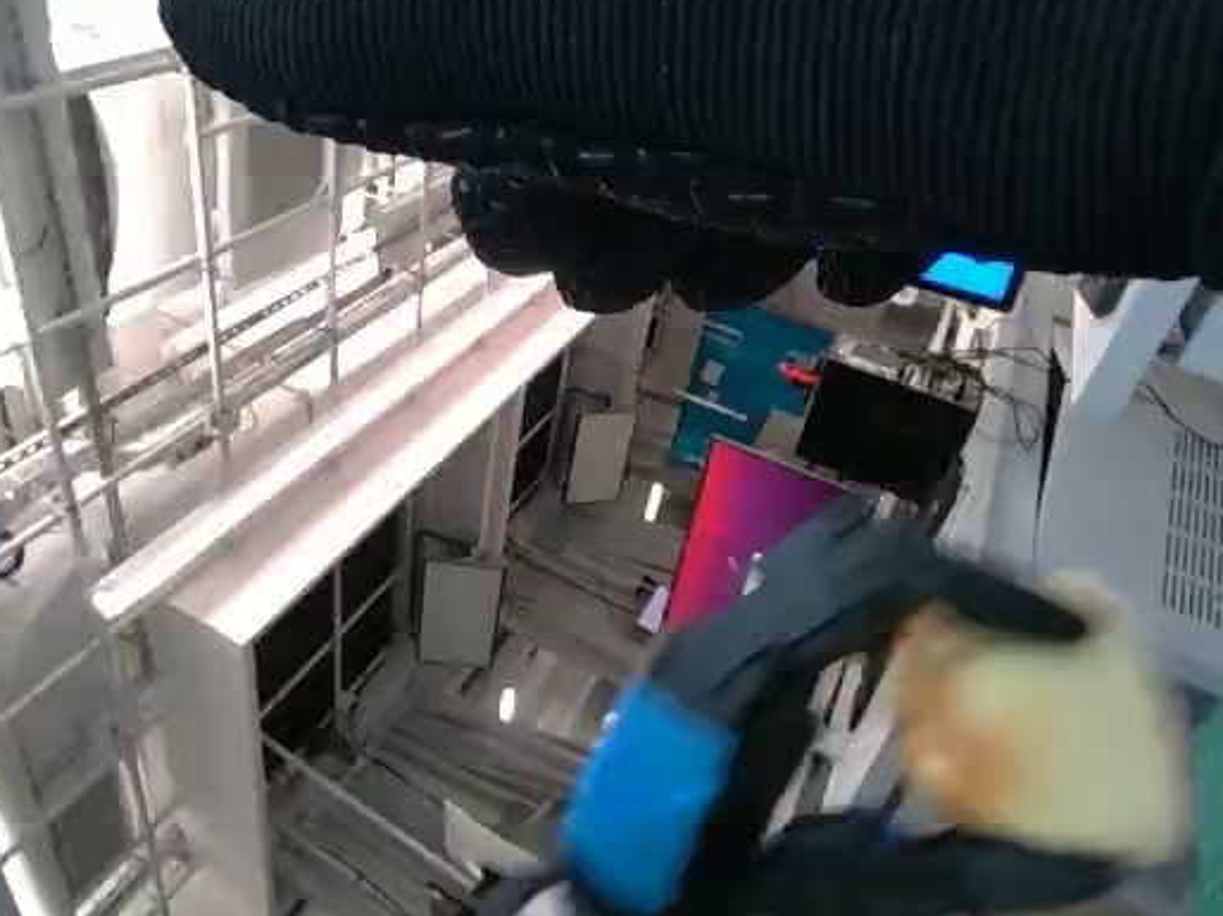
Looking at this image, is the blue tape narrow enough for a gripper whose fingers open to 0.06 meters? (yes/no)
yes
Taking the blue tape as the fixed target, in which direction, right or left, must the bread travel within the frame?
left
